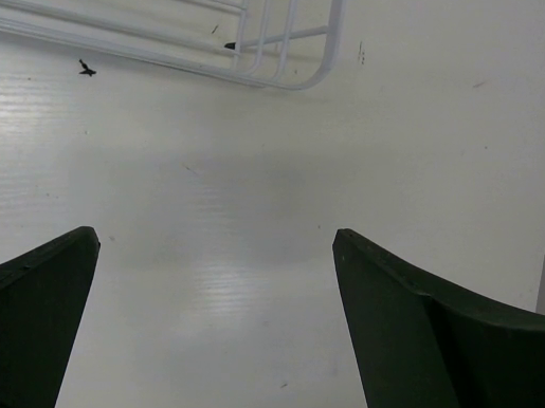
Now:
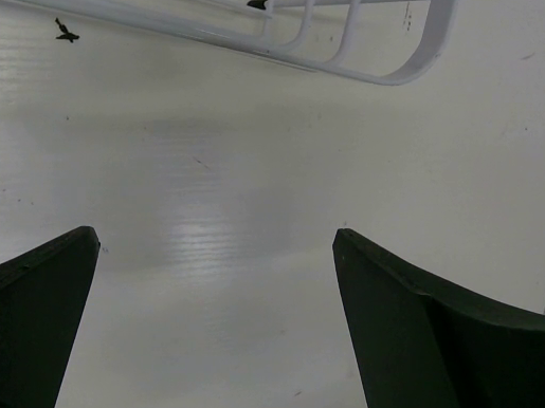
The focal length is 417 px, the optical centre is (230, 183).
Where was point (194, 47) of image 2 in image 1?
[182, 79]
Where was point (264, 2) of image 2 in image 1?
[234, 44]
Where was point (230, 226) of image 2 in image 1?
[215, 224]
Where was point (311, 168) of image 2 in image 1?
[284, 177]
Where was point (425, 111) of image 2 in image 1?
[385, 130]
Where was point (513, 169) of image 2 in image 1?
[478, 183]
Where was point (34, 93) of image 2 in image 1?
[62, 113]
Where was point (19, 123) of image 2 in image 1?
[50, 135]
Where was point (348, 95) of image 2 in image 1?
[313, 116]
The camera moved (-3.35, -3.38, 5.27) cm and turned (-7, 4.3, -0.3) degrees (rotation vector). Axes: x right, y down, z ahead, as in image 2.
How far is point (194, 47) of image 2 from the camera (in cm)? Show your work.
In image 1: (182, 79)
Lens distortion: small
With the camera's turn undone = (182, 79) rotated by (7, -4.3, 0.3) degrees = (148, 21)
Parallax in x = 148 - 194 = -46 px
Pixels from centre = 148 - 230 = -82 px
Depth = (focal length * move right - pixels from centre * move ahead) / parallax = (417 * (-3.35) - (-82) * 5.27) / (-46) = (-1396.95 - (-432.14)) / (-46) = -964.81 / (-46) = 21.0 cm
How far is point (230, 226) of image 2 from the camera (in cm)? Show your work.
In image 1: (215, 224)
Lens distortion: small
With the camera's turn undone = (215, 224) rotated by (7, -4.3, 0.3) degrees = (184, 173)
Parallax in y = 173 - 226 = -53 px
Pixels from centre = 173 - 183 = -10 px
Depth = (focal length * move down - pixels from centre * move ahead) / parallax = (417 * (-3.38) - (-10) * 5.27) / (-53) = (-1409.46 - (-52.7)) / (-53) = -1356.76 / (-53) = 25.6 cm
